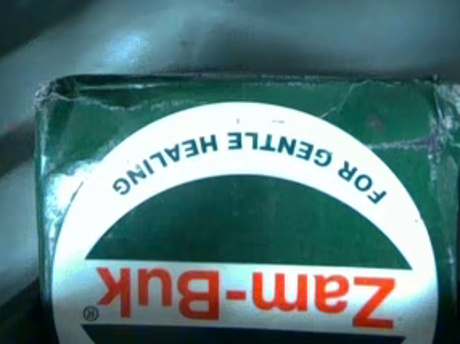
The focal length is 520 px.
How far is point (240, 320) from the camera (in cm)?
7.5
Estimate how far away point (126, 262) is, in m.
0.076
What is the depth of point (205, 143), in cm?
7.5
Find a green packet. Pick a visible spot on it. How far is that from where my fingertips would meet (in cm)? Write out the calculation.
Where the fingertips would meet: at (229, 305), depth ≈ 9.5 cm
Green packet: at (250, 198), depth ≈ 7.5 cm
Ahead = object depth − fingertip depth = 7.5 − 9.5 = -2.0 cm
Right of the fingertips ≈ 0.3 cm
Down from the fingertips ≈ -2.3 cm
Total distance = √(ahead² + right² + down²) = √((-2.0)² + 0.3² + (-2.3)²) = 3.1 cm
